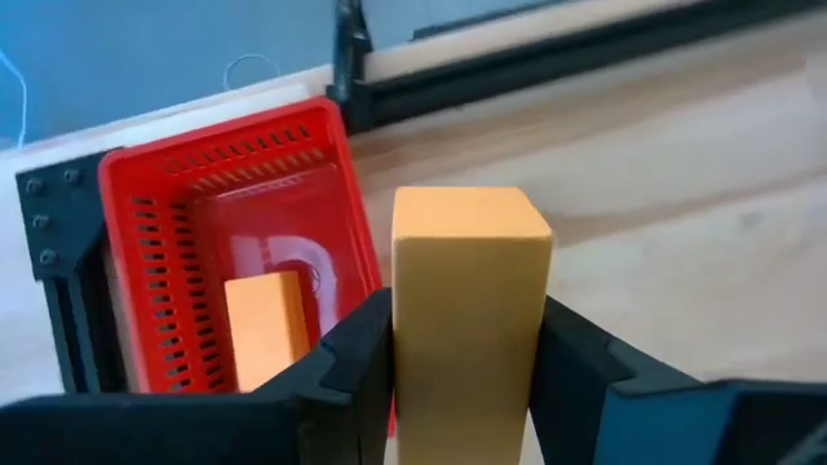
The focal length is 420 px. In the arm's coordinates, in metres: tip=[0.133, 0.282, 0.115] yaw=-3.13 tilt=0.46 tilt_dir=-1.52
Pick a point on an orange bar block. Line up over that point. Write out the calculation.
Orange bar block: pixel (468, 297)
Spot straight below the gripper: (455, 309)
Offset right in the image ≈ 0.000 m
Offset up in the image ≈ 0.004 m
Image right, in the arm's axes = (cos(yaw), sin(yaw)) = (cos(-3.13), sin(-3.13)) = (-1.000, -0.012)
Image up, in the arm's axes = (-sin(yaw), cos(yaw)) = (0.012, -1.000)
Move = offset right × image right + offset up × image up = 0.000 × (-1.000, -0.012) + 0.004 × (0.012, -1.000) = (0.000, -0.004) m
Goal = tip + move = (0.133, 0.282) + (0.000, -0.004) = (0.133, 0.278) m
Distance to move = √(0.000² + (-0.004)²) = 0.004 m
Lined up to begin with (within 0.02 m)? 0.004 < 0.02, so yes
